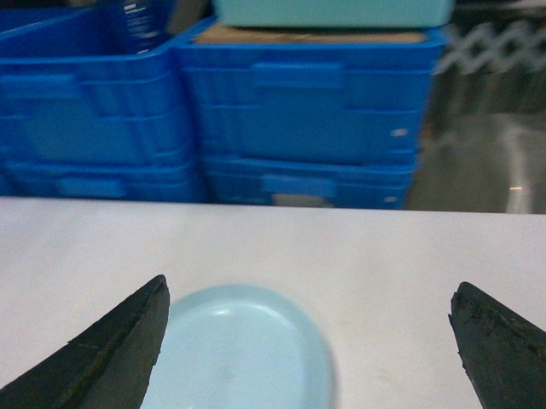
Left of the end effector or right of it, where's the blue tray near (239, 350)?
left
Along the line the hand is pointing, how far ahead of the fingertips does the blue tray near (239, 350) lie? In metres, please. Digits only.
0.137
